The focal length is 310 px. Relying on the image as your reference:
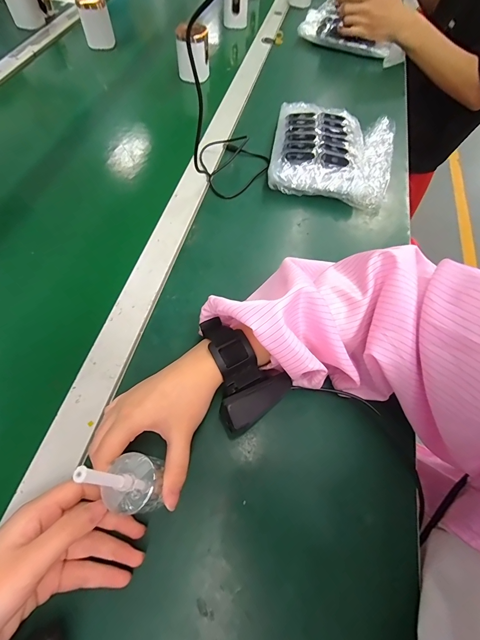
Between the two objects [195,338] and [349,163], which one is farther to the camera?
[349,163]

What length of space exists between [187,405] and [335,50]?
0.826m

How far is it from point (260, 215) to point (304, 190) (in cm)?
7.3

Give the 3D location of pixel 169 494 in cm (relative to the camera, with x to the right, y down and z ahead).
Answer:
(-5.4, 13.3, 23.8)

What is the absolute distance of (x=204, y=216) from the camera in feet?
1.424

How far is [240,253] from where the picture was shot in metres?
0.421

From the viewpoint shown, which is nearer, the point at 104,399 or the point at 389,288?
the point at 389,288

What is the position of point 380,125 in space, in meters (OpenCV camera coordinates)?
(0.238, -0.330, 0.530)

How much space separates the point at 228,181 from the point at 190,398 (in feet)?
1.135

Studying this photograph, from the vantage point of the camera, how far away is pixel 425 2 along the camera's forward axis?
0.829 meters

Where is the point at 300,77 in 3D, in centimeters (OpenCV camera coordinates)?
(13.2, -52.8, 67.9)

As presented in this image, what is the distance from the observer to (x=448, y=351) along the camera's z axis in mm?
227

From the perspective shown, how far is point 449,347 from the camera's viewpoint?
0.227m

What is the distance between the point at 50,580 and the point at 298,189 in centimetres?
49.2

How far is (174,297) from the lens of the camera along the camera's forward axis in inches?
14.53

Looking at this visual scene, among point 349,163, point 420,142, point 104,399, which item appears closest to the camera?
point 104,399

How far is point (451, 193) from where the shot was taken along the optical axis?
1514mm

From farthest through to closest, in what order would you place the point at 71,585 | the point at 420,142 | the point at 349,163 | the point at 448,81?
the point at 420,142 → the point at 448,81 → the point at 349,163 → the point at 71,585

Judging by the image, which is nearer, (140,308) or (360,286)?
(360,286)

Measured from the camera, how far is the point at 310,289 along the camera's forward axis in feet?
0.830

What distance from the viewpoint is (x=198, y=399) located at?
0.264 metres

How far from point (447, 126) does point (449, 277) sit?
853mm

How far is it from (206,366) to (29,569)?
6.76 inches
